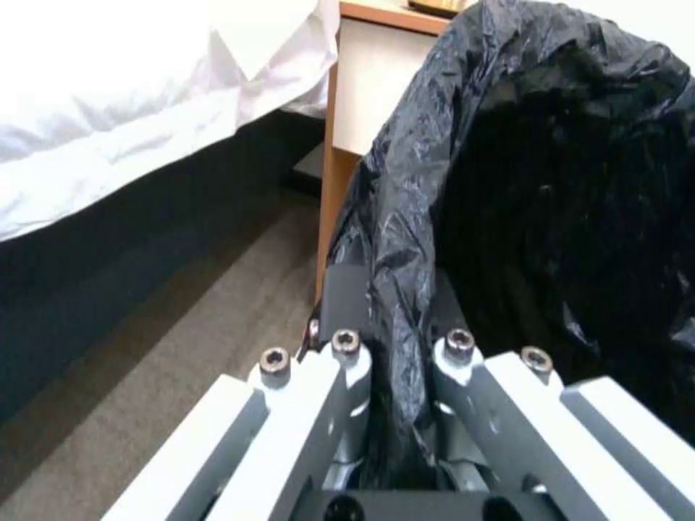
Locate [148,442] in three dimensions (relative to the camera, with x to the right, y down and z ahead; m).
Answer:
(-0.293, 0.201, 0.516)

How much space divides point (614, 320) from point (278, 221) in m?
0.860

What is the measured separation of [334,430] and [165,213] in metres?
0.390

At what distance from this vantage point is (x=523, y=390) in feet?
0.244

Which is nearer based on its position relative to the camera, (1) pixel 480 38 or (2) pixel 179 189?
(1) pixel 480 38

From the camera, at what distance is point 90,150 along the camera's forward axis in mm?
242

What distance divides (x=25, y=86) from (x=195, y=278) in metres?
0.595

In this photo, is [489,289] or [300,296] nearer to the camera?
[489,289]

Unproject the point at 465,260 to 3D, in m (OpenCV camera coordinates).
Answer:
(0.066, 0.000, 0.196)

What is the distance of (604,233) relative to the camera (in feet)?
0.574

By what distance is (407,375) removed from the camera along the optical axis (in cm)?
9.0

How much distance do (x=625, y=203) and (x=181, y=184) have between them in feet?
1.374

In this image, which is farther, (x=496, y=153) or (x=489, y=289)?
(x=489, y=289)

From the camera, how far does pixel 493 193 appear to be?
18.0 centimetres

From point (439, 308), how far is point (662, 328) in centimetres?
13.6

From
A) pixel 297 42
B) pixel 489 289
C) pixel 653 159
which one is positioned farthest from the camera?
pixel 297 42

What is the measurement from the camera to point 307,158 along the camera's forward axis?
3.541ft

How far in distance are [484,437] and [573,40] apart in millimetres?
123

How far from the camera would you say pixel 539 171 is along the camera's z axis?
0.570 feet

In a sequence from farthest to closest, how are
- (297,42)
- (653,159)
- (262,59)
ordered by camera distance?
(297,42) > (262,59) > (653,159)

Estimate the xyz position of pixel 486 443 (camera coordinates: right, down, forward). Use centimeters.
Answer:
(3.3, 3.2, 8.3)

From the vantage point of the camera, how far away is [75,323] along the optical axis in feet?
1.105

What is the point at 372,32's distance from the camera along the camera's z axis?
47.4 cm
